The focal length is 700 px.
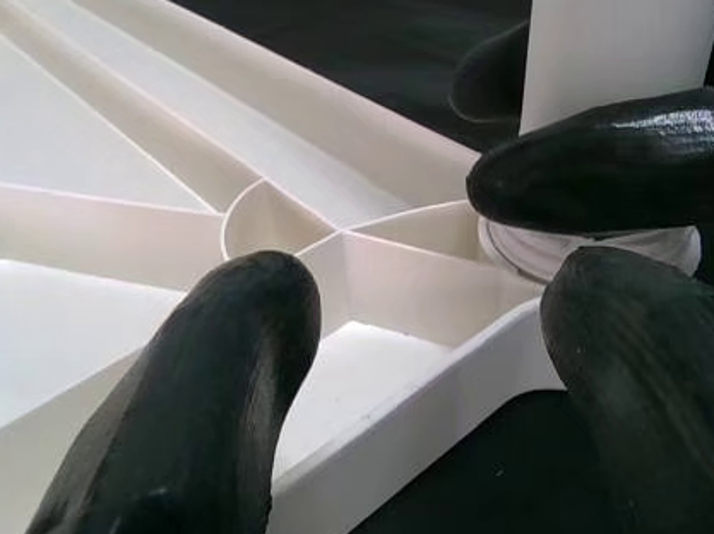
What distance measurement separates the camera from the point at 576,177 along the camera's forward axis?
0.12m

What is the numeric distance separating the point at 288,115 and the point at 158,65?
86 mm

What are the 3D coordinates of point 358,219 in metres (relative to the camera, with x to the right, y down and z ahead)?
(0.001, -0.013, 0.192)

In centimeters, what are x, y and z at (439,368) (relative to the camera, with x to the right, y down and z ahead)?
(1.3, 1.6, 11.1)

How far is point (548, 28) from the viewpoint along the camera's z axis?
131 millimetres

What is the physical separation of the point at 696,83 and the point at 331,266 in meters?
0.08

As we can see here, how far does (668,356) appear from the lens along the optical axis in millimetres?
68

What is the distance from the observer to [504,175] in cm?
13.1

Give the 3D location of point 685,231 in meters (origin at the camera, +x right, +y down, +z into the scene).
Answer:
(0.067, -0.007, 0.139)

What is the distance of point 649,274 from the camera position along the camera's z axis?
0.08 metres

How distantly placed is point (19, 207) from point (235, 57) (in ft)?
0.34

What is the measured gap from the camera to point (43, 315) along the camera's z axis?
0.556 ft

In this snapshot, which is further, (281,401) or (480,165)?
(480,165)

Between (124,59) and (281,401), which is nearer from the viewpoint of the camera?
(281,401)

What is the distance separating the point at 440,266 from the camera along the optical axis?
13.3cm

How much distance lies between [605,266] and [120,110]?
7.60 inches

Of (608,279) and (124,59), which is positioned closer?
(608,279)

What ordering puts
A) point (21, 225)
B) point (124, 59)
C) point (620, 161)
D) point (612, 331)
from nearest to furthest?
point (612, 331) → point (620, 161) → point (21, 225) → point (124, 59)

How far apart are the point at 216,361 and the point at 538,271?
3.27 inches

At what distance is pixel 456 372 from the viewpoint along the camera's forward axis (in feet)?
0.37

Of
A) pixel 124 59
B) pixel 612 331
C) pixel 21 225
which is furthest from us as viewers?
pixel 124 59

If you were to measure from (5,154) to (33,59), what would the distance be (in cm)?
7.8

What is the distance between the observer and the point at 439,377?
0.11 meters
